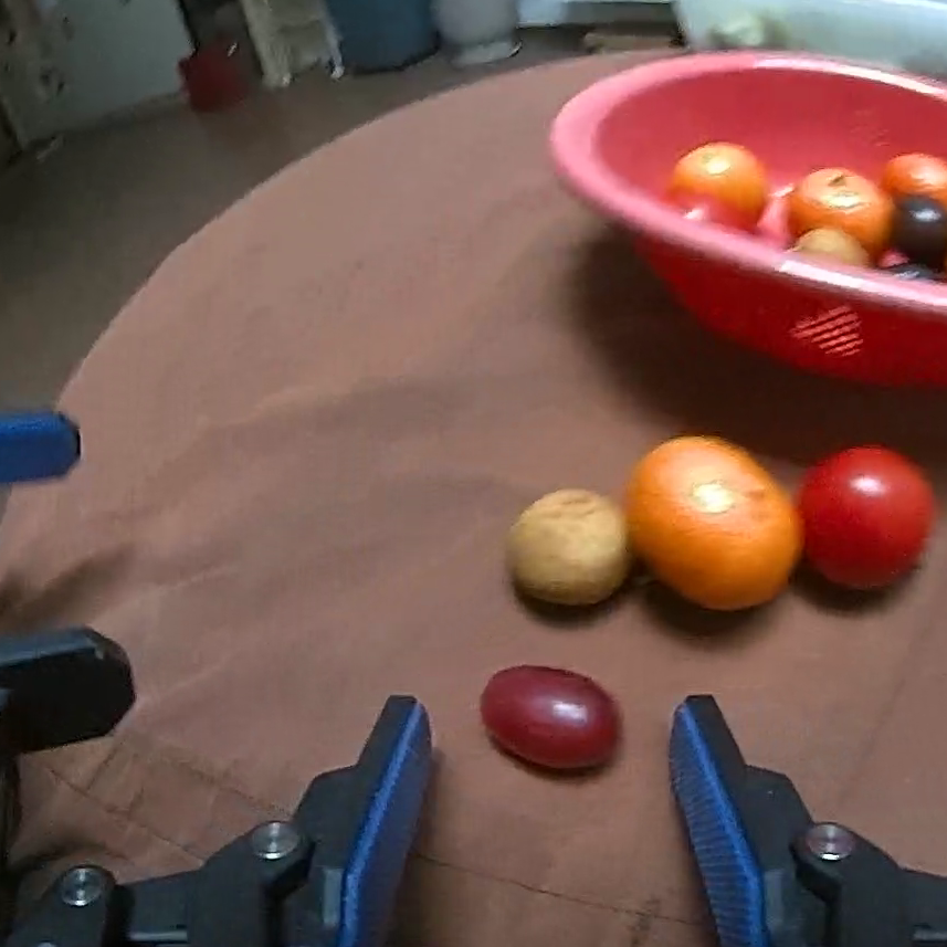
[request] On a mirror-reversed display of this view, which side of the small dark red oval fruit at 554,719 would the dark purple fruit at 922,231 show up on, left or right? Format: JSON
[reply] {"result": "left"}
[request] Which side of the image centre is crowded by the red bowl at 806,111, right or left? Format: JSON
[reply] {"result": "right"}
[request] If a ripple spread out evenly in all directions from the camera, which object would it pass second, the small dark red oval fruit at 554,719 or the dark purple fruit at 922,231? Format: JSON
[reply] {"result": "the dark purple fruit"}
[request] If the image were flipped vertically, which would be further left, the dark purple fruit at 922,231 or the small dark red oval fruit at 554,719? Format: JSON
[reply] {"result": "the small dark red oval fruit"}
